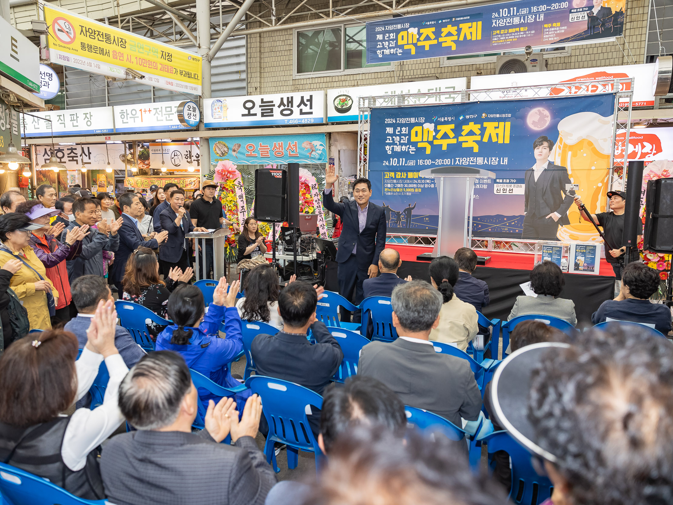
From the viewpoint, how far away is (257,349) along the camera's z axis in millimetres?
2308

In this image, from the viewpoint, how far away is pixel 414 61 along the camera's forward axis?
1047 centimetres

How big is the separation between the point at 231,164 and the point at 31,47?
17.4 ft

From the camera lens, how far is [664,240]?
13.8 feet

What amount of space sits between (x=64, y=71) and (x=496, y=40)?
13.6m

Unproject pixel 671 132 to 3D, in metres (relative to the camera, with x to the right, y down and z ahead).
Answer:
(6.42, -2.30, 8.52)

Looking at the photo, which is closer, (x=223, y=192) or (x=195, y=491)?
(x=195, y=491)

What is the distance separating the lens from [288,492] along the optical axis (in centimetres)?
116

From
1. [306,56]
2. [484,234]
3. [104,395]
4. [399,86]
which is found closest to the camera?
[104,395]

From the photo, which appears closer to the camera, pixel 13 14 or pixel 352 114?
pixel 352 114

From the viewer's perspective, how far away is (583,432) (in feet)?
2.16

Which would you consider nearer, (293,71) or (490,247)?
(490,247)

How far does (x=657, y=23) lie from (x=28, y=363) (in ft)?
34.8

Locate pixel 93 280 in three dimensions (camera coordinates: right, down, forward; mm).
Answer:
(-1404, 162, 2574)

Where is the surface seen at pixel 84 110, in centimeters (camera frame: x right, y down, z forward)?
(-678, -383, 1201)

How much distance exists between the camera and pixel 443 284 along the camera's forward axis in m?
3.06

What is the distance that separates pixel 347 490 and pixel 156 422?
39.8 inches

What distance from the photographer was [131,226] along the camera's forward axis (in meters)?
5.02

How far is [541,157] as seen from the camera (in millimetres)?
6512

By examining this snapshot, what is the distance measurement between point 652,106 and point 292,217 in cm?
687

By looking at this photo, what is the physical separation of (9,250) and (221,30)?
8.94 metres

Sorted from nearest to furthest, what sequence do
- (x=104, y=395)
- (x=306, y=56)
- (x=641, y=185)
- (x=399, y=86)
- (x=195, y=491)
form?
(x=195, y=491) → (x=104, y=395) → (x=641, y=185) → (x=399, y=86) → (x=306, y=56)

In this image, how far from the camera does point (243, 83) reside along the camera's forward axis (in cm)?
1226
